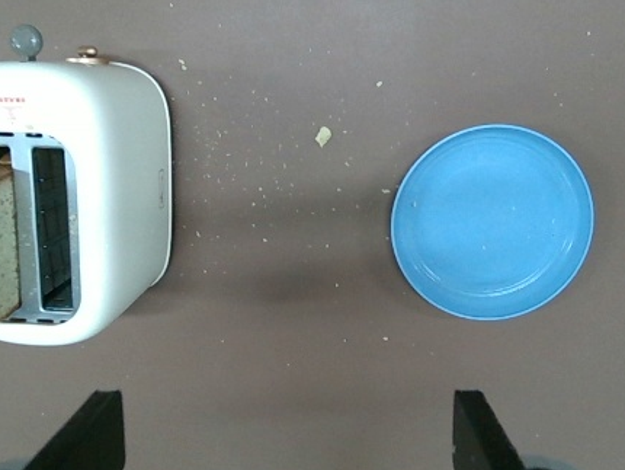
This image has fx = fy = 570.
(1) I'm wondering whether the plate at (x=493, y=204) is less wide than 10cm. Reply YES or NO.
Solution: NO
(2) distance from camera to the plate at (x=493, y=204)? Tell me briefly.
Solution: Approximately 56.9cm.
(3) What's the depth of the toaster in this frame? Answer in a sentence.
Solution: It's 41.1cm away.
